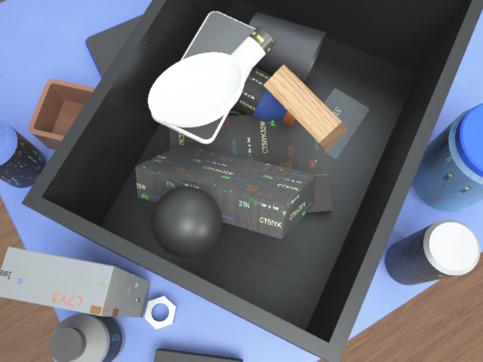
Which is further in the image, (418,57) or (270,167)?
(418,57)

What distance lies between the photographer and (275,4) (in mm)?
641

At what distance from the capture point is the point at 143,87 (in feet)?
1.686

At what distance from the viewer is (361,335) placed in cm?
133.6

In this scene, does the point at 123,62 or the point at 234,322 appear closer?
the point at 123,62

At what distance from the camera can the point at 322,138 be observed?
481 millimetres

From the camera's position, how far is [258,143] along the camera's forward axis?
591mm

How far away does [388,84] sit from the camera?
2.072 feet

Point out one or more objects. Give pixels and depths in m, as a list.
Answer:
- nut [152, 308]: 0.536 m
- ball [186, 222]: 0.413 m

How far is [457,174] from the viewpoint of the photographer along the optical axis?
486 millimetres

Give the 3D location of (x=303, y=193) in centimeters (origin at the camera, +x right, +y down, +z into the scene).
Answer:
(6.1, 1.2, 46.5)

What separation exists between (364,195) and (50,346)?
0.386m

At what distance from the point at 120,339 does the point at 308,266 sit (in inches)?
9.01

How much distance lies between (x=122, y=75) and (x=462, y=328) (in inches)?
49.92

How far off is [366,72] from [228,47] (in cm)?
21.2

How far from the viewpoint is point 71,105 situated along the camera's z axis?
62.3 centimetres

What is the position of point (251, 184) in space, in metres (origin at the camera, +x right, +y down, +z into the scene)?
(0.010, 0.003, 0.464)

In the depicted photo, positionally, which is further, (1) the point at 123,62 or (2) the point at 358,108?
(2) the point at 358,108
